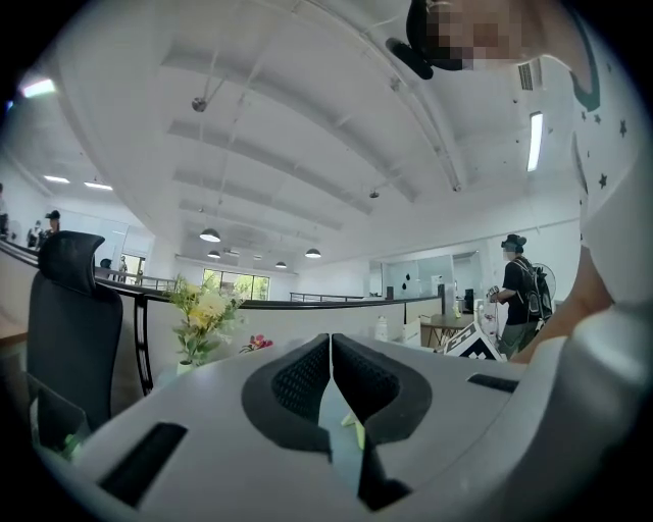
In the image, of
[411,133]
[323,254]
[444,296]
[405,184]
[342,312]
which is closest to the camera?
[342,312]

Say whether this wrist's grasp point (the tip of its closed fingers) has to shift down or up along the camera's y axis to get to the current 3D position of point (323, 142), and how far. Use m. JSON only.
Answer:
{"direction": "up", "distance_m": 2.213}

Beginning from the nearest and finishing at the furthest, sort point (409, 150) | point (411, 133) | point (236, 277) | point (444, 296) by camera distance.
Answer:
1. point (411, 133)
2. point (409, 150)
3. point (444, 296)
4. point (236, 277)

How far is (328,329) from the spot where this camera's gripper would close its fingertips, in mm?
740

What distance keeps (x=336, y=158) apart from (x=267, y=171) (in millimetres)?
1584

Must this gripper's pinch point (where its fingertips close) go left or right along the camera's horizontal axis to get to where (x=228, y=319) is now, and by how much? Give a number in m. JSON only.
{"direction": "left", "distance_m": 0.235}

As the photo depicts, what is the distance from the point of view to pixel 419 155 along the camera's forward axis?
231.3 cm

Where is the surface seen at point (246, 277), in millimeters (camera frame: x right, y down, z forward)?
(-2999, 691, 5275)

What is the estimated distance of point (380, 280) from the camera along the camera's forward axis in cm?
527.2

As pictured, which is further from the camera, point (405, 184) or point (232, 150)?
point (405, 184)

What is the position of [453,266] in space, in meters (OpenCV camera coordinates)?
(4.024, 0.237, 4.102)

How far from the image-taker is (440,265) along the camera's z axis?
428.5cm

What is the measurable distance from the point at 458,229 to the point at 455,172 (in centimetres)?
130.5

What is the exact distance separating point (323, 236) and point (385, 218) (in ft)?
8.711

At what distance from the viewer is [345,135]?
7.038 ft

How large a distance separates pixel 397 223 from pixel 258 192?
157.85 inches

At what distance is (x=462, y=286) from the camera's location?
12.995 ft

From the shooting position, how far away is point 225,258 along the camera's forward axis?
215.59 inches

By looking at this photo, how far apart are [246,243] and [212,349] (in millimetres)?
6498

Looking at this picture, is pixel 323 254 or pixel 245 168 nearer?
pixel 245 168

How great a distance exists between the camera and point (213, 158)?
2498 mm

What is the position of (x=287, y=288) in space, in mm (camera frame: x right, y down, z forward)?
(-1563, 1121, 5792)

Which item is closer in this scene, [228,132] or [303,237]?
[228,132]

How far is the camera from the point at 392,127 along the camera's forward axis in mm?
1934

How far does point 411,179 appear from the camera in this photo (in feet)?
9.863

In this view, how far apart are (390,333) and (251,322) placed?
1.059 m

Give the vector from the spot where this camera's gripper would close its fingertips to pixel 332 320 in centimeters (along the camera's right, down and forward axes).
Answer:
(1.7, 28.3, 69.4)
